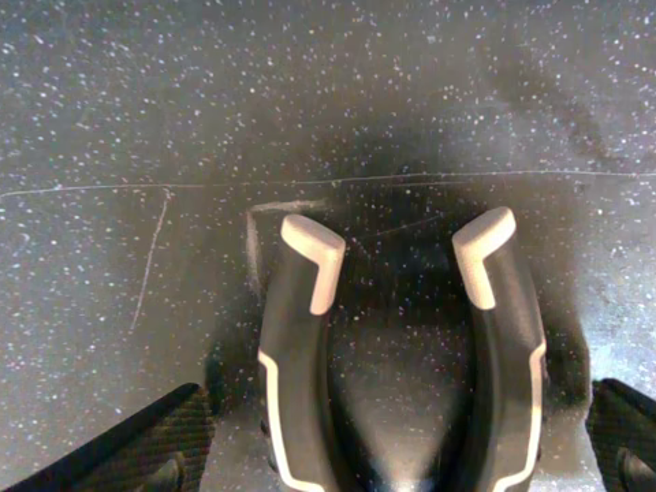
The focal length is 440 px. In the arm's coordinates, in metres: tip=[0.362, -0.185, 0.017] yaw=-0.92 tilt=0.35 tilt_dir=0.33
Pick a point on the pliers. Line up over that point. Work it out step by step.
Pliers: pixel (304, 340)
Spot straight below the gripper: (389, 402)
Gap right in the picture ≈ -0.017 m
Gap up in the picture ≈ 0.019 m
Picture right, in the arm's axes = (cos(yaw), sin(yaw)) = (cos(-0.92), sin(-0.92)) = (0.606, -0.796)
Picture up, in the arm's axes = (-sin(yaw), cos(yaw)) = (0.796, 0.606)
Move = gap right · picture right + gap up · picture up = -0.017 · (0.606, -0.796) + 0.019 · (0.796, 0.606) = (0.005, 0.025) m
New position = tip + move = (0.362, -0.185) + (0.005, 0.025) = (0.367, -0.160) m
Distance to move = √(0.005² + 0.025²) = 0.025 m
Lined up before moving (within 0.02 m)? 0.025 ≥ 0.02, so no
